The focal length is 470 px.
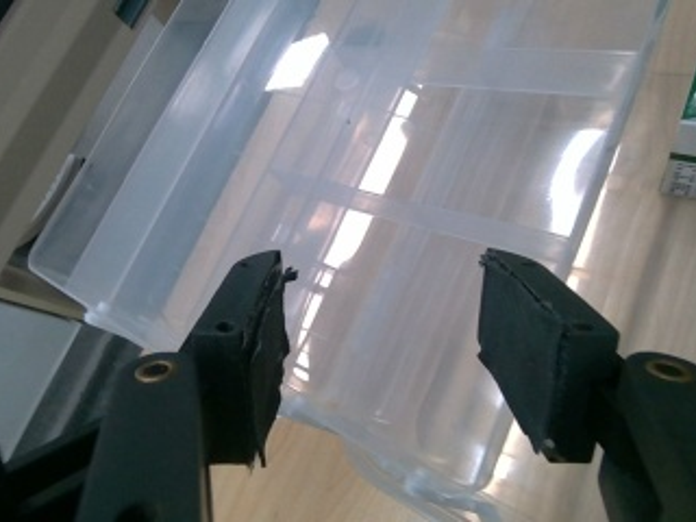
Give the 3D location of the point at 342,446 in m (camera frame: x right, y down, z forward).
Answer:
(-0.004, 0.131, 0.333)

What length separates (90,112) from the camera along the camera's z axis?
4.073 ft

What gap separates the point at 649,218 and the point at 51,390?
4.882ft

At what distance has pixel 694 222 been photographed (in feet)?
0.942

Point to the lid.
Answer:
[396, 164]

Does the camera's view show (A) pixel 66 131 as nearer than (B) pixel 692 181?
No

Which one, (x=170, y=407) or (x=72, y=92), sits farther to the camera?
(x=72, y=92)

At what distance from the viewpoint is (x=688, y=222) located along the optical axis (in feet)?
0.947

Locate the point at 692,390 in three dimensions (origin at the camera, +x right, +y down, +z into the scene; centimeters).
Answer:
(4.7, 1.8, 6.5)

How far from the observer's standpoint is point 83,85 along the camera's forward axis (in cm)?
121.5

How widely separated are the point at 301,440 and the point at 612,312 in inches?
9.00

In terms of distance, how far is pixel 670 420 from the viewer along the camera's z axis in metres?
0.060

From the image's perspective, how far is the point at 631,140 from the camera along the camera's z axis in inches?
12.67

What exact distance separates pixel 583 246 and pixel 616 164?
0.207 feet

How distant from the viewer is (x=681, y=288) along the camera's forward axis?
278 mm

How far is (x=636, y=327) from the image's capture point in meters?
0.281

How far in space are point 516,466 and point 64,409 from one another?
1.420 metres

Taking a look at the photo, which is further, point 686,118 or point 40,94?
point 40,94
